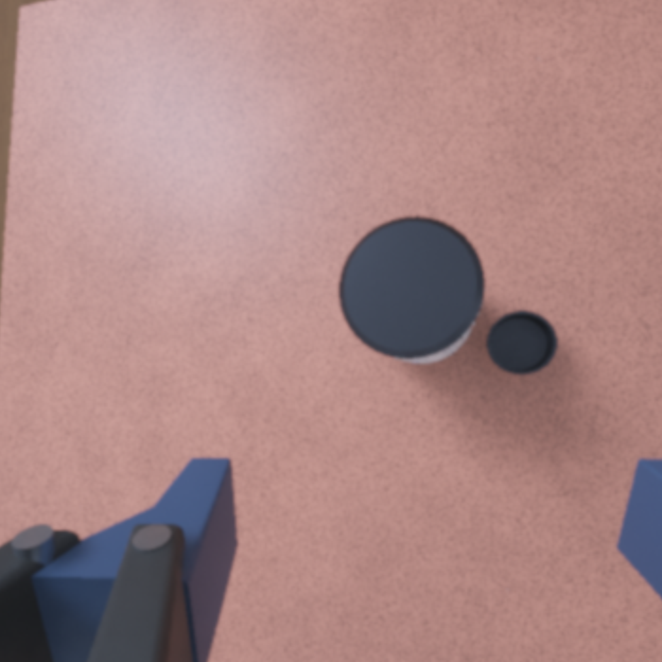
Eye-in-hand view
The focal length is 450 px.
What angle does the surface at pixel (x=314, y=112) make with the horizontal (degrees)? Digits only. 0
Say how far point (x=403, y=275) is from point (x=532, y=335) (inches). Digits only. 5.2
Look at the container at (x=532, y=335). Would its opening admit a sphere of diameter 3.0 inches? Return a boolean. False
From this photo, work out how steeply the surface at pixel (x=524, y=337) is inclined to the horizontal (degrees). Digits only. 0
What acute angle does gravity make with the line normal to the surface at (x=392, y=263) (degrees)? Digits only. 0
